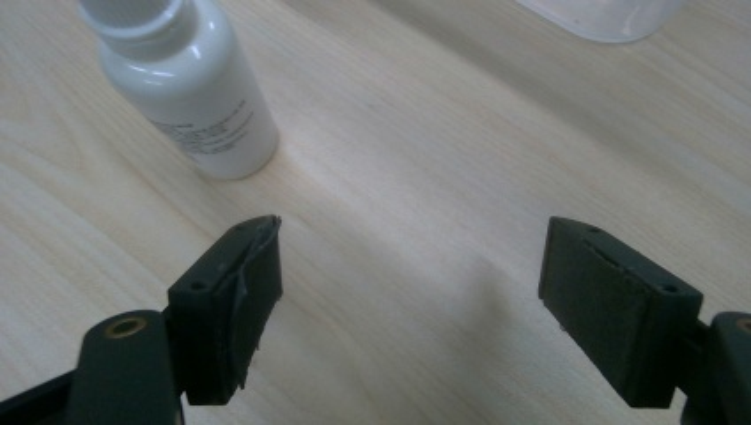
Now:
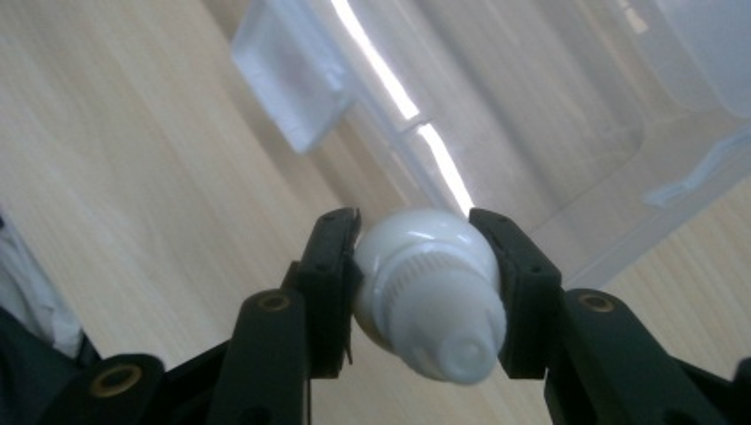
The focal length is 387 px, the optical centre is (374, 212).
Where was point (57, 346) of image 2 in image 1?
out of view
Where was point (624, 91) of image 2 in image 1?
out of view
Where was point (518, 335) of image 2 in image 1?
on the gripper
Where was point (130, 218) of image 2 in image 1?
[44, 129]
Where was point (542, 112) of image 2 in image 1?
out of view
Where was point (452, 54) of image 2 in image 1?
out of view
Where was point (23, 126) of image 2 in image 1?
out of view
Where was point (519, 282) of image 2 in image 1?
on the gripper
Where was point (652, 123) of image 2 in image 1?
out of view
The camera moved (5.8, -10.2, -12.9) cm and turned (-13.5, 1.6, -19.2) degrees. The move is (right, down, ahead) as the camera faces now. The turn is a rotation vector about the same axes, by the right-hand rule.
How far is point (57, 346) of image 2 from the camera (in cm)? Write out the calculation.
In image 1: out of view, so can't triangulate
Depth: about 32.4 cm
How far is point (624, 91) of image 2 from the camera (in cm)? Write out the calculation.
In image 1: out of view, so can't triangulate
Depth: about 27.2 cm
